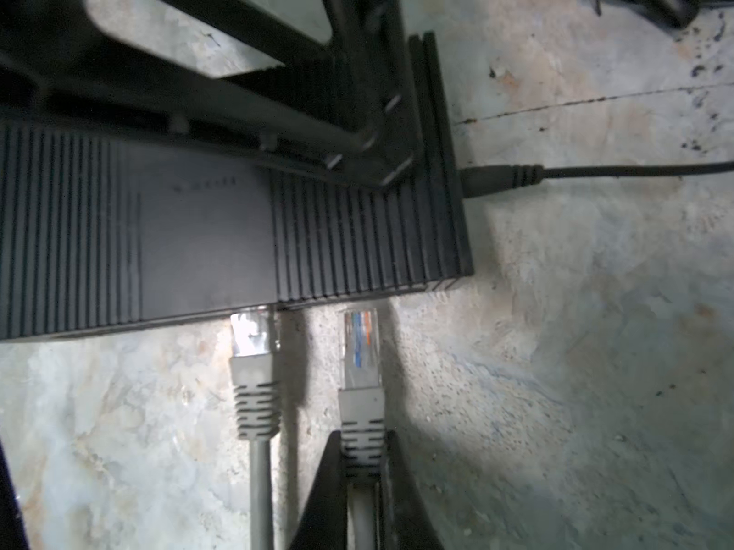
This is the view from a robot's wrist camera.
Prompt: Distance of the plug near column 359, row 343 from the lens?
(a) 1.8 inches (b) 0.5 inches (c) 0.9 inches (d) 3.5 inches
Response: d

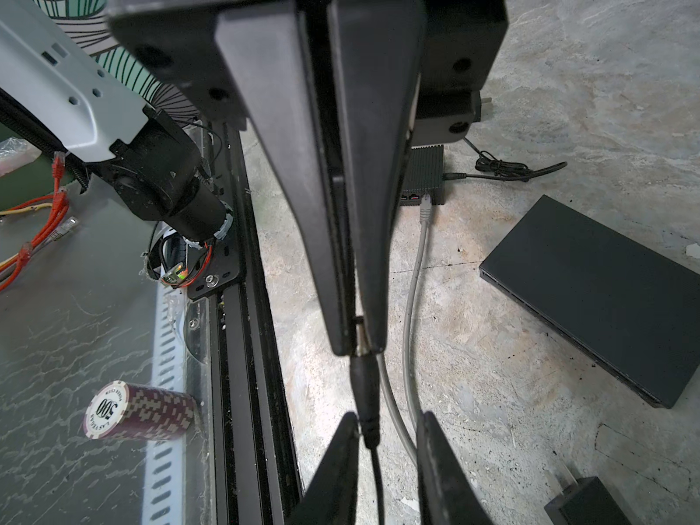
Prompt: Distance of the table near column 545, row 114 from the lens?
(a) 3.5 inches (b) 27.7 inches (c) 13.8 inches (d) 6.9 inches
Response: c

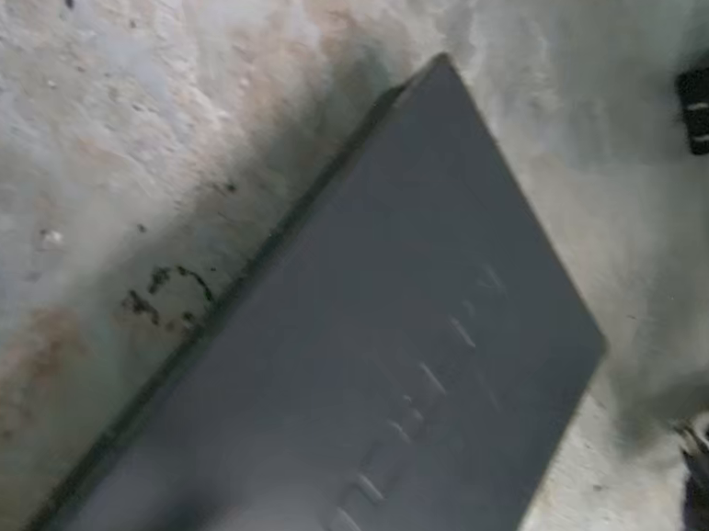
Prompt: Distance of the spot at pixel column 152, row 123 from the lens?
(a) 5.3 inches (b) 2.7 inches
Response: a

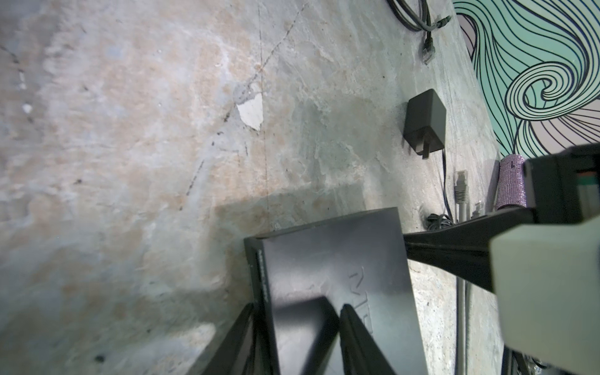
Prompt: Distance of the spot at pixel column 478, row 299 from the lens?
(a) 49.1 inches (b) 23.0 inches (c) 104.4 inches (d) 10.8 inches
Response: d

